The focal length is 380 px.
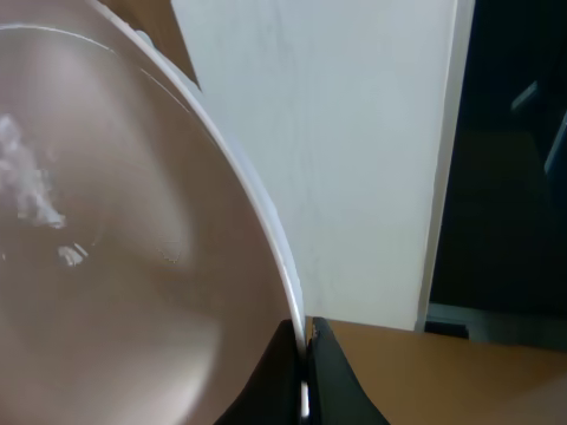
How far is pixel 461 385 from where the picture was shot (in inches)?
30.51

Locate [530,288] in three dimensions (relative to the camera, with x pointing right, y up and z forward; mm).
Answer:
(532, -164, 799)

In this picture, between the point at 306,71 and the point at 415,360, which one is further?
the point at 415,360

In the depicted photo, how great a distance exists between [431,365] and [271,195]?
0.52 metres

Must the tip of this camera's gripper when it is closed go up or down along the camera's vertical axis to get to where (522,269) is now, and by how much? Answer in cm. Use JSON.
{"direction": "down", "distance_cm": 8.4}

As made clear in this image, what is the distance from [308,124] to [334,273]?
0.37m

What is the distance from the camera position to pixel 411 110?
51.3 cm

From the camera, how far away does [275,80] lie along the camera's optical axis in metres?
0.53

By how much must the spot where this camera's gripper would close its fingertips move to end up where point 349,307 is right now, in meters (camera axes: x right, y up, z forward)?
(0.152, -0.190, 0.806)

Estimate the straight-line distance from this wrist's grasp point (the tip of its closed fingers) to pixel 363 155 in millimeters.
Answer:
519

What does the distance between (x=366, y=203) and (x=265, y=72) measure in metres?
0.28

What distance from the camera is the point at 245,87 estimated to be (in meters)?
0.55

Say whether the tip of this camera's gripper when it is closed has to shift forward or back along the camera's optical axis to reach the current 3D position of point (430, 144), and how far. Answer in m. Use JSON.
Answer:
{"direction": "forward", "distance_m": 0.449}

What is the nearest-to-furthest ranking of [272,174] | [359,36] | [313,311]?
[359,36] < [272,174] < [313,311]

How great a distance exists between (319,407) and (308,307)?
2.982 feet

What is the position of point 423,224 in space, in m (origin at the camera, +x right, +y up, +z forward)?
(0.245, -0.022, 0.660)

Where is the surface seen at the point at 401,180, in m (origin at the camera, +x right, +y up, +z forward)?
(0.187, 0.051, 0.601)

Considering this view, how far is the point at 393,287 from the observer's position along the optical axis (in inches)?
31.70

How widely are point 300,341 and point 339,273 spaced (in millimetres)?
749

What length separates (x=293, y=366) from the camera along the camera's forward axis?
72 millimetres

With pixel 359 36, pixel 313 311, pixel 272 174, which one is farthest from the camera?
pixel 313 311

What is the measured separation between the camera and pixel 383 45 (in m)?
0.46

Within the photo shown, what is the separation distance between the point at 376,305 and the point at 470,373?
23.7 centimetres

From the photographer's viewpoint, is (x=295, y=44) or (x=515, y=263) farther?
(x=515, y=263)

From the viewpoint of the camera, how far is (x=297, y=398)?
6.5 centimetres

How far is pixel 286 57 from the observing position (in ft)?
1.64

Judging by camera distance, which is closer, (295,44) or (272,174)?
(295,44)
